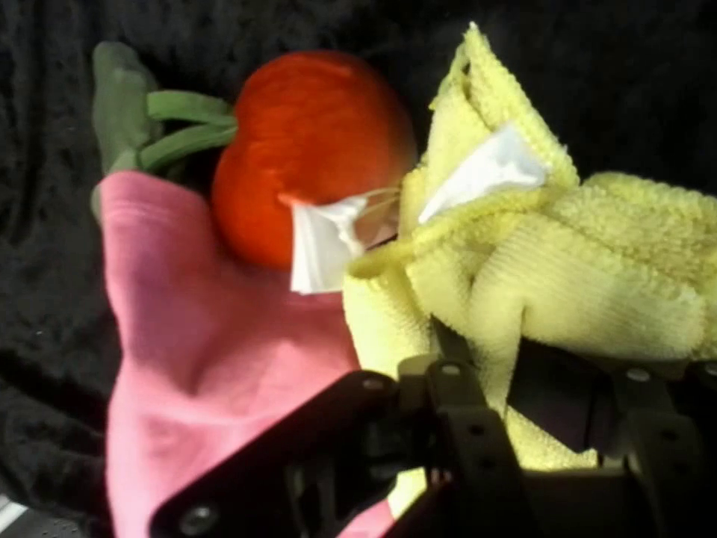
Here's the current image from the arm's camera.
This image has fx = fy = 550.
**is the camera less than 5 in away from the point at <122, 66>
Reply YES or NO.**
NO

**Estimate the camera's range to the point at <422, 254>. Reply in plain English.**
The distance between the lens and the point at <422, 254> is 5.9 in.

**How far apart are the point at <306, 476> and the point at <422, 254> in real space, point to point? Reply in plain English.**
The estimated distance from the point at <422, 254> to the point at <306, 476> is 2.9 in.

